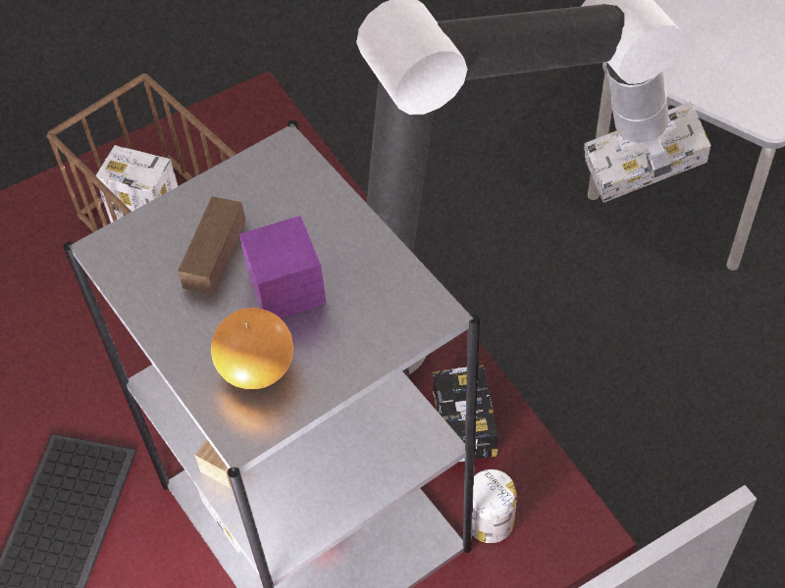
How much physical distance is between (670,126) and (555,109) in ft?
4.910

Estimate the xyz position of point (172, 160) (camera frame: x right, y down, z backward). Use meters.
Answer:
(-0.375, -0.228, -2.171)

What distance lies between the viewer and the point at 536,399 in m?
2.826

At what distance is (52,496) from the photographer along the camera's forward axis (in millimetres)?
1812

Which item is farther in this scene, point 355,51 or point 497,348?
point 355,51

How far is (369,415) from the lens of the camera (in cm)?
155.2

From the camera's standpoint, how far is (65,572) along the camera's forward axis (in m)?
1.745

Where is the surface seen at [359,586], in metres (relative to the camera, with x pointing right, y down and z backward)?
(-0.044, 0.396, -1.724)

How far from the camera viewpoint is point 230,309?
4.287 feet

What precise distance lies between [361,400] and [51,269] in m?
0.737

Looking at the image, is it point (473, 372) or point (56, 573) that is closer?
point (473, 372)

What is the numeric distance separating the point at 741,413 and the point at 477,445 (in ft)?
3.858

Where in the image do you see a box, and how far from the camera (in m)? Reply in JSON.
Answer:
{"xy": [628, 159], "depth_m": 1.841}

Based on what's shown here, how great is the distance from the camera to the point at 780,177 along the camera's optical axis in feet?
10.368

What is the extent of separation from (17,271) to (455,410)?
76.7cm

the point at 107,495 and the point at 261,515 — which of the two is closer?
the point at 261,515

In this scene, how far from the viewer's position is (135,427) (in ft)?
6.201

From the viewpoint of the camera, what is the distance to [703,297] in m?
2.965
